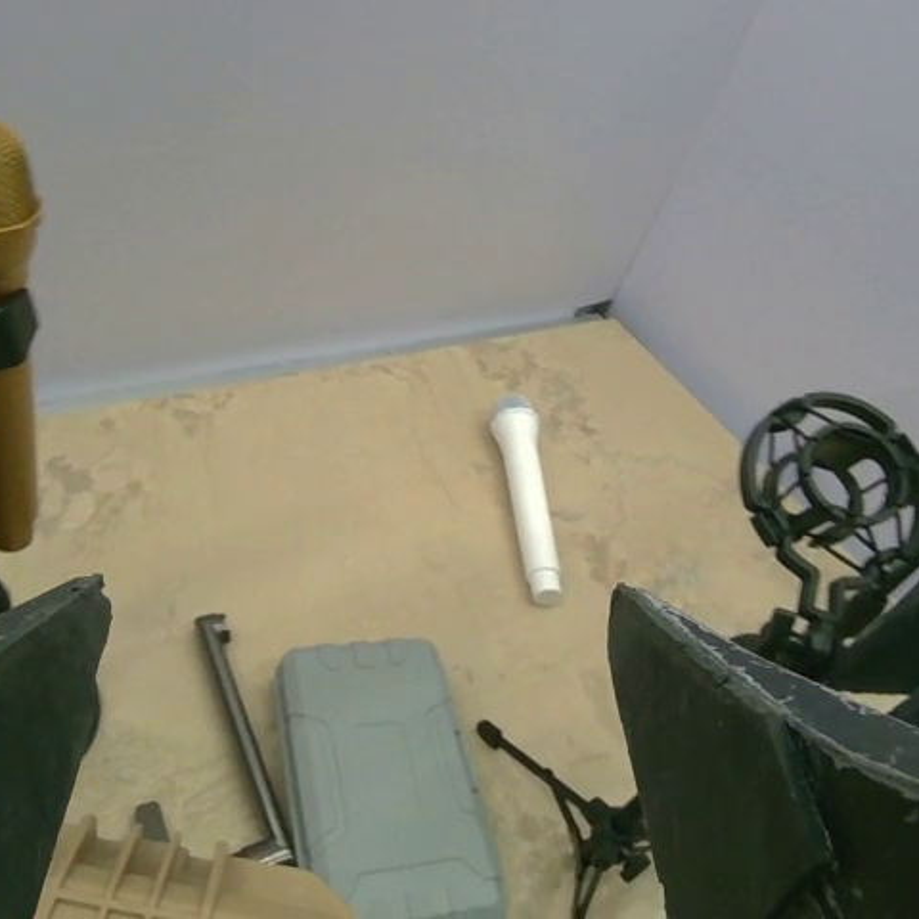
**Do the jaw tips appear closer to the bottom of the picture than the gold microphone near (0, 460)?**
yes

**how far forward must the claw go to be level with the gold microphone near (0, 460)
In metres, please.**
approx. 0.189 m

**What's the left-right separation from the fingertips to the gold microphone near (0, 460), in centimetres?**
left by 18.8 cm

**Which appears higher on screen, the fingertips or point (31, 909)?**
the fingertips

